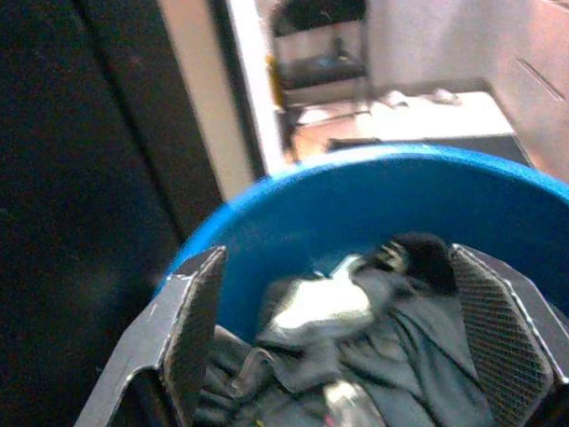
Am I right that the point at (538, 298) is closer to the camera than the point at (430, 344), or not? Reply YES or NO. YES
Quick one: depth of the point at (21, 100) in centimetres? 19.7 cm
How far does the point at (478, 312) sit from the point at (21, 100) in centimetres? 22.7 cm
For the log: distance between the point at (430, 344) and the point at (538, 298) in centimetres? 20.7 cm
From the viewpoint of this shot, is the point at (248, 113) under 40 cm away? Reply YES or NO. NO
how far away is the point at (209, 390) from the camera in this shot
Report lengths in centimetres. 25.5 cm
